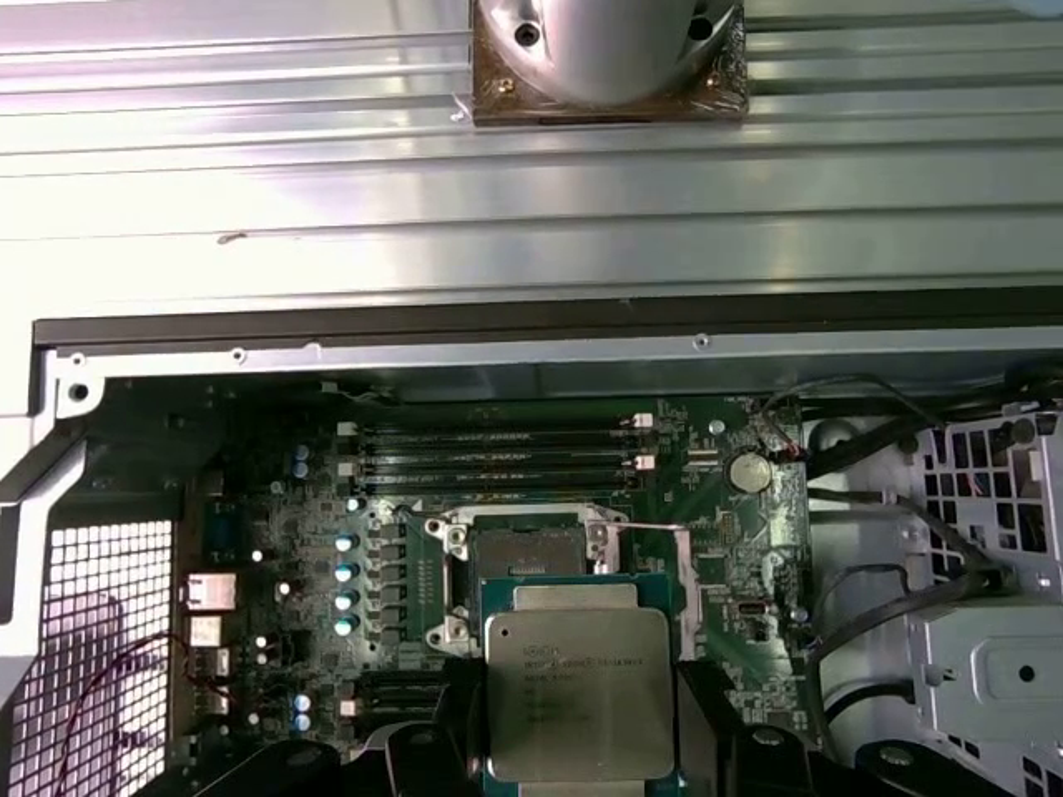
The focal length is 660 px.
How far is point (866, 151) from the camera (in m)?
0.37
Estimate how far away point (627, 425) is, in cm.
33.1
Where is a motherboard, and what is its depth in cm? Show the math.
Location: (359, 527)
Edge pixels: (189, 578), (809, 566)
Apparent size = √((809 - 189)² + (578 - 566)²) = 620 px
Real size ≈ 30.2 cm
Depth = focal length · real size / apparent size = 660 · 30.2 / 620 = 32.1 cm
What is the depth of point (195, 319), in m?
0.20
